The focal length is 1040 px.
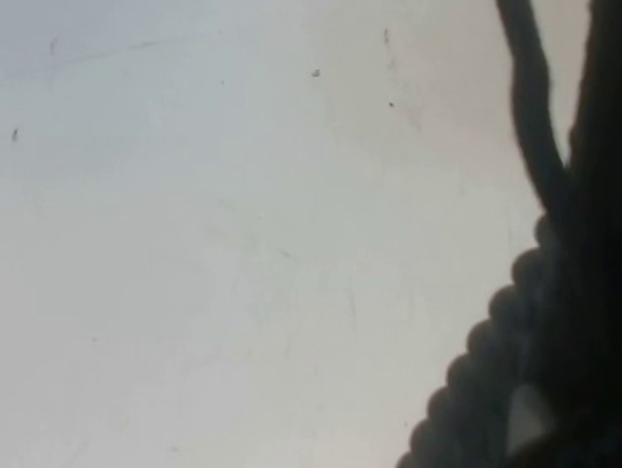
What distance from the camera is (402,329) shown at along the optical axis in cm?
32.1

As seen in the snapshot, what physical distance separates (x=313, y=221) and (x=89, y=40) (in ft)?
0.27

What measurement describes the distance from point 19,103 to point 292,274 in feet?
0.30

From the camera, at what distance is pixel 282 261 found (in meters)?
0.31

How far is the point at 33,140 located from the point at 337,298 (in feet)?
0.33

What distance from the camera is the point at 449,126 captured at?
0.32 metres

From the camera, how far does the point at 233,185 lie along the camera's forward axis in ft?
0.99

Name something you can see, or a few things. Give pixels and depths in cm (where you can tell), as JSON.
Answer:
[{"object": "table", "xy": [98, 267], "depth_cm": 29.2}, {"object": "lace", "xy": [513, 23]}]

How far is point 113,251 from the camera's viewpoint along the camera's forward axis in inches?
11.54

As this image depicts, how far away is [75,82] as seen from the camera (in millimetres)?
286

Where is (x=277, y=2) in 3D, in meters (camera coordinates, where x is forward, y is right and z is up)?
(0.303, -0.010, 0.066)

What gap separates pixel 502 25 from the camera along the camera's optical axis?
324 mm

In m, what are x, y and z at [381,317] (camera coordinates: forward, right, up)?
(0.319, 0.021, -0.025)

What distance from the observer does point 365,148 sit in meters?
0.31

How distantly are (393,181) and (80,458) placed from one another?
123mm
